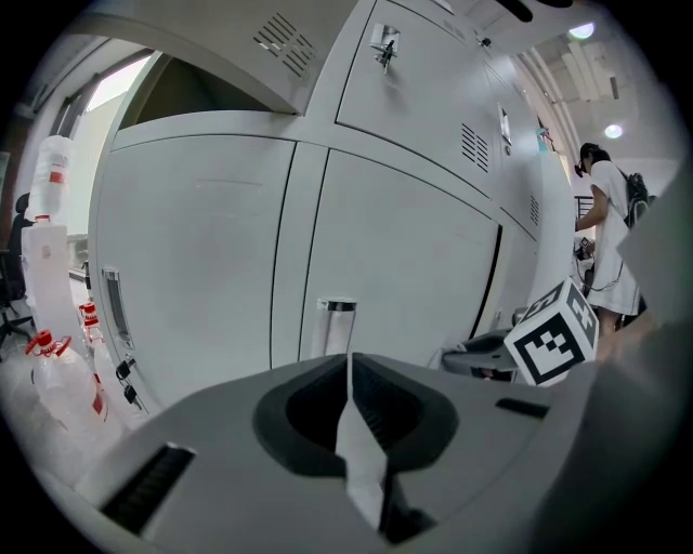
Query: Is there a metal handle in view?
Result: Yes.
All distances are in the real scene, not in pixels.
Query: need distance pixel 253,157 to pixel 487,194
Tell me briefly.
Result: My estimate is 12.4 in.
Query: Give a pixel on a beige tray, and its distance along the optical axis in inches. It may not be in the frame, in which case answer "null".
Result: null
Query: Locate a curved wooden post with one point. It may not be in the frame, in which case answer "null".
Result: null
